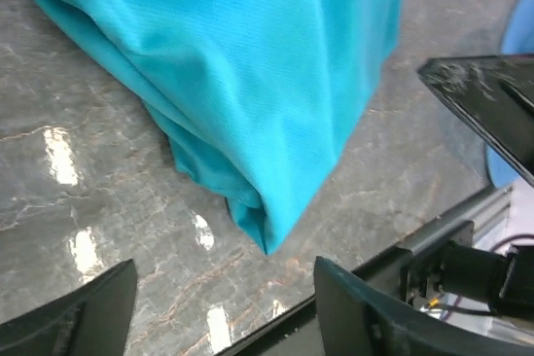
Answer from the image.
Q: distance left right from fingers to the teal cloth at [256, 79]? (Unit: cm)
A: right by 1.5
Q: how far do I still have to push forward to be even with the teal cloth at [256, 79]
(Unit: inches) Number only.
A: 3.2
